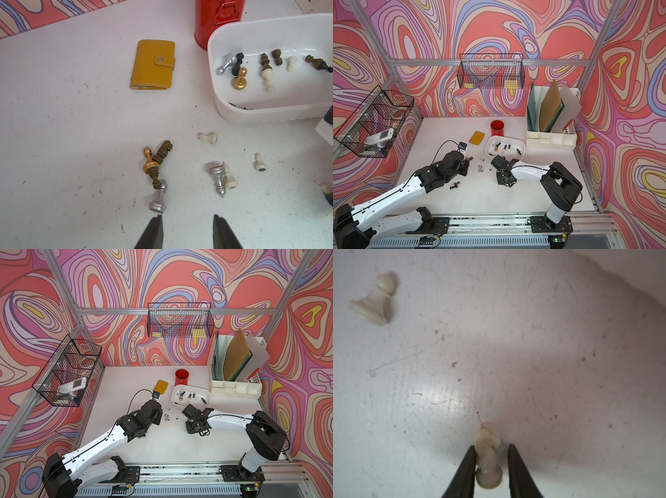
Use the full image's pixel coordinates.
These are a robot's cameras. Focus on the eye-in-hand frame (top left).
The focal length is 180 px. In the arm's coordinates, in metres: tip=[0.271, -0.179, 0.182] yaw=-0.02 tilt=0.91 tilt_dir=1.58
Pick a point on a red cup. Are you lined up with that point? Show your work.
Red cup: at (216, 1)
Going straight down, the gripper lands at: (191, 219)
Offset right in the image ≈ 0.047 m
Offset up in the image ≈ 0.292 m
Image right, in the arm's axes = (cos(yaw), sin(yaw)) = (cos(-0.02), sin(-0.02)) = (1.000, -0.020)
Image up, in the arm's axes = (-sin(yaw), cos(yaw)) = (0.020, 1.000)
Move = offset right × image right + offset up × image up = 0.047 × (1.000, -0.020) + 0.292 × (0.020, 1.000) = (0.053, 0.291) m
Goal = tip + move = (0.271, -0.179) + (0.053, 0.291) = (0.324, 0.112) m
Length of the move = √(0.053² + 0.291²) = 0.296 m
Lined up (within 0.02 m)? 0.296 ≥ 0.02, so no
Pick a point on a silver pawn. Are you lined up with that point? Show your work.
Silver pawn: at (157, 201)
Going straight down, the gripper lands at: (191, 219)
Offset right in the image ≈ -0.047 m
Offset up in the image ≈ 0.023 m
Image right, in the arm's axes = (cos(yaw), sin(yaw)) = (cos(-0.02), sin(-0.02)) = (1.000, -0.020)
Image up, in the arm's axes = (-sin(yaw), cos(yaw)) = (0.020, 1.000)
Move = offset right × image right + offset up × image up = -0.047 × (1.000, -0.020) + 0.023 × (0.020, 1.000) = (-0.047, 0.024) m
Goal = tip + move = (0.271, -0.179) + (-0.047, 0.024) = (0.224, -0.155) m
Length of the move = √((-0.047)² + 0.024²) = 0.053 m
Lined up (within 0.02 m)? 0.053 ≥ 0.02, so no
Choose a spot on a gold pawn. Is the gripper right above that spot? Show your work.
Gold pawn: at (149, 160)
Going straight down, the gripper lands at: (191, 219)
Offset right in the image ≈ -0.065 m
Offset up in the image ≈ 0.081 m
Image right, in the arm's axes = (cos(yaw), sin(yaw)) = (cos(-0.02), sin(-0.02)) = (1.000, -0.020)
Image up, in the arm's axes = (-sin(yaw), cos(yaw)) = (0.020, 1.000)
Move = offset right × image right + offset up × image up = -0.065 × (1.000, -0.020) + 0.081 × (0.020, 1.000) = (-0.063, 0.082) m
Goal = tip + move = (0.271, -0.179) + (-0.063, 0.082) = (0.208, -0.097) m
Length of the move = √((-0.063)² + 0.082²) = 0.103 m
Lined up (within 0.02 m)? 0.103 ≥ 0.02, so no
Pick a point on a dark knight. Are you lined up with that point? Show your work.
Dark knight: at (164, 150)
Going straight down, the gripper lands at: (191, 219)
Offset right in the image ≈ -0.041 m
Offset up in the image ≈ 0.092 m
Image right, in the arm's axes = (cos(yaw), sin(yaw)) = (cos(-0.02), sin(-0.02)) = (1.000, -0.020)
Image up, in the arm's axes = (-sin(yaw), cos(yaw)) = (0.020, 1.000)
Move = offset right × image right + offset up × image up = -0.041 × (1.000, -0.020) + 0.092 × (0.020, 1.000) = (-0.039, 0.093) m
Goal = tip + move = (0.271, -0.179) + (-0.039, 0.093) = (0.232, -0.086) m
Length of the move = √((-0.039)² + 0.093²) = 0.101 m
Lined up (within 0.02 m)? 0.101 ≥ 0.02, so no
